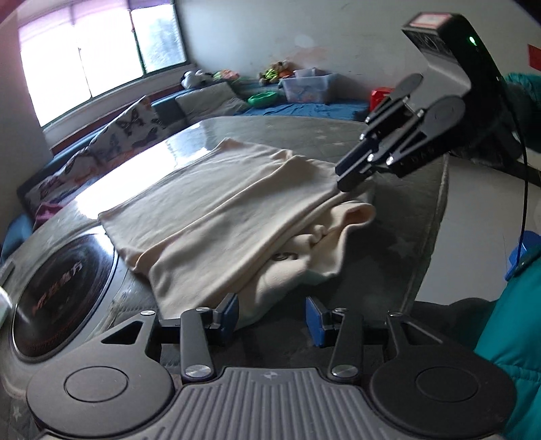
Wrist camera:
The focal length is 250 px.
- Tell me the distance between the camera and the spot at pixel (136,54). Answer in m. Round it. Tell me briefly.
- Estimated at 2.0 metres.
- the spot at pixel (396,53) vs the spot at pixel (226,24), which is further away
Answer in a sentence.
- It would be the spot at pixel (226,24).
- Could you work out the distance between the spot at pixel (396,53) and the spot at pixel (236,73) in m? Round it. Answer in a sentence.
- They're about 1.7 metres apart.
- Can you see whether the spot at pixel (441,339) or the spot at pixel (236,73) is farther from the camera? Answer in a sentence.
- The more distant is the spot at pixel (236,73).
- Guess how far the spot at pixel (165,55) is from the lens. Answer in m. Round it. Tell me briefly.
- 2.3 metres, roughly.
